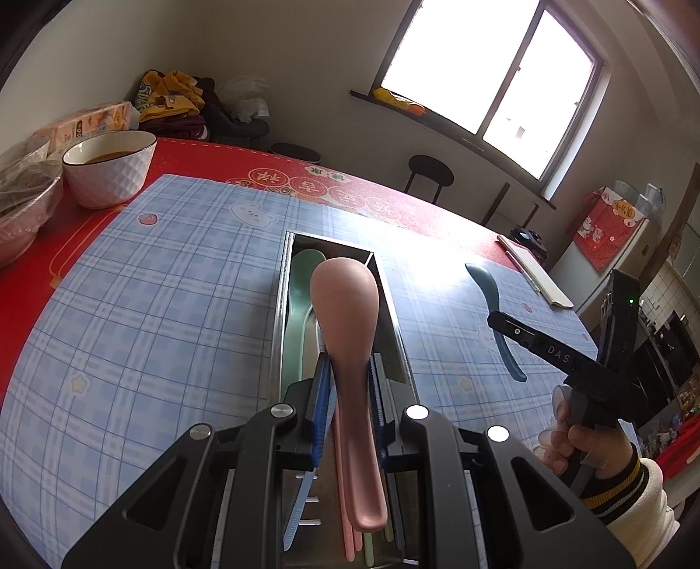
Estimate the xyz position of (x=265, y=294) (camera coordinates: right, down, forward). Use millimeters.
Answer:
(-74, 3, 234)

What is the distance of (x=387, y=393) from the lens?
0.09 metres

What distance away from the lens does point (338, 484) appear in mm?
135

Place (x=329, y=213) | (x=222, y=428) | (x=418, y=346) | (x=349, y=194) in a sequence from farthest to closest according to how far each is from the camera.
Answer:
(x=349, y=194), (x=329, y=213), (x=418, y=346), (x=222, y=428)

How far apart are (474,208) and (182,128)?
1497mm

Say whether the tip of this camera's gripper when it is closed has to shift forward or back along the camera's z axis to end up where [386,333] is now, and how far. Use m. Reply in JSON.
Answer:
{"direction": "forward", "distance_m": 0.080}

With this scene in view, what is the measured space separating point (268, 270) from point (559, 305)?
645mm

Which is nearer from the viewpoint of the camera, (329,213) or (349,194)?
(329,213)

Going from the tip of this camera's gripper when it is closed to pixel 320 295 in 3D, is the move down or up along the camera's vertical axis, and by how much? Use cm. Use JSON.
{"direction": "up", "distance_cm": 3.3}

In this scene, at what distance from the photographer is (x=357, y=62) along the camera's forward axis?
0.87 metres

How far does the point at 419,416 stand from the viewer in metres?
0.07

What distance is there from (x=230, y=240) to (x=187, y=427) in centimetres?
20.0

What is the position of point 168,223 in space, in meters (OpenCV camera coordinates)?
(-0.205, -0.077, 0.252)

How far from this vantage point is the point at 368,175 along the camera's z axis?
49.15 inches

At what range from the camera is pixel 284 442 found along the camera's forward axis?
0.228 ft

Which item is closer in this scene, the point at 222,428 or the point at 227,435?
the point at 227,435

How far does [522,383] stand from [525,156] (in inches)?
69.27

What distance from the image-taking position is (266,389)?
0.563 feet

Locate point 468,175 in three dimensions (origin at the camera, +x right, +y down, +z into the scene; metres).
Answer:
(0.665, -0.637, 1.286)

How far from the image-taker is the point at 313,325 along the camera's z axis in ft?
0.66

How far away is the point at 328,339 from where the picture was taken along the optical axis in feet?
0.40

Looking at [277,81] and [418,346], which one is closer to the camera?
[418,346]

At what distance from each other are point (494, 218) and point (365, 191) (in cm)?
133.0

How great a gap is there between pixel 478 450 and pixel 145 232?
1.076ft

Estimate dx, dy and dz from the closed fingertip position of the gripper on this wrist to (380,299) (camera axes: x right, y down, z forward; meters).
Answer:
(0.029, -0.027, 0.105)

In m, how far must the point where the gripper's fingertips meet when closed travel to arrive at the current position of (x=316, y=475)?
0.08

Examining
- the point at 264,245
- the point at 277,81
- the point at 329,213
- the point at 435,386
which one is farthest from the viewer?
the point at 277,81
